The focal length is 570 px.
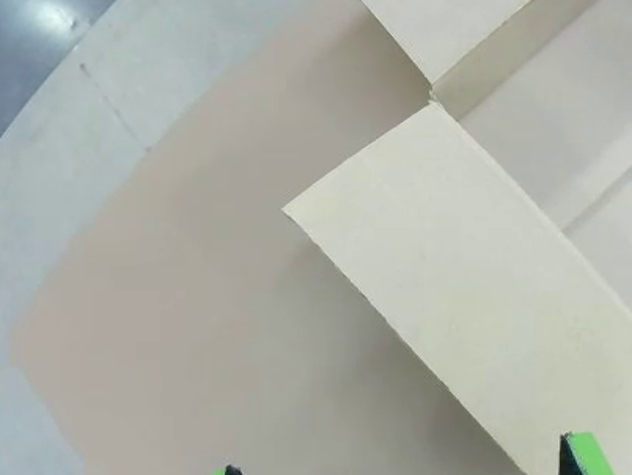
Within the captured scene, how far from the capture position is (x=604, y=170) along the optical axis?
1.380 ft

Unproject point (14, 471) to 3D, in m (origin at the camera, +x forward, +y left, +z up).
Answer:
(1.580, 1.009, -0.733)

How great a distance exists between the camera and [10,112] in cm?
170.7

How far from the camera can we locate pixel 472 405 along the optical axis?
292 mm

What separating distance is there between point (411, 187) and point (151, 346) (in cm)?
30.6

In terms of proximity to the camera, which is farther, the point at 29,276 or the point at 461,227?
the point at 29,276

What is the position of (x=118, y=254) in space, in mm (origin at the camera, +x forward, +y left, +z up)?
(533, 192, -13)

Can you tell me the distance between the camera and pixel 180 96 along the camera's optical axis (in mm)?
1534

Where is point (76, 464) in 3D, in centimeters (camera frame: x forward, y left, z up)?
(151.4, 73.5, -66.1)

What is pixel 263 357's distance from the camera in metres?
0.484

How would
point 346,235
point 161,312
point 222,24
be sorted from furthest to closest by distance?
point 222,24 → point 161,312 → point 346,235

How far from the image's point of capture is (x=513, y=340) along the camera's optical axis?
0.309 meters

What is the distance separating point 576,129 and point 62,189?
1537mm

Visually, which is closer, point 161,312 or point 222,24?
point 161,312

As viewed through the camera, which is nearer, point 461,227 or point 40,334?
point 461,227

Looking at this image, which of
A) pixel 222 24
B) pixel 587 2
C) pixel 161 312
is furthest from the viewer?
pixel 222 24

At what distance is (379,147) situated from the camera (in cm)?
34.1

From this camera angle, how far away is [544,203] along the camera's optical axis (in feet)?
1.411

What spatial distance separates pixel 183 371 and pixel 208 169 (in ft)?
0.612

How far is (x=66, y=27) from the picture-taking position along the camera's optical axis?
66.06 inches

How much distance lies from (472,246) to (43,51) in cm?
181.7

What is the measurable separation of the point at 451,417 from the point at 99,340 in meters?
0.342

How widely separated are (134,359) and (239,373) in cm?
11.1
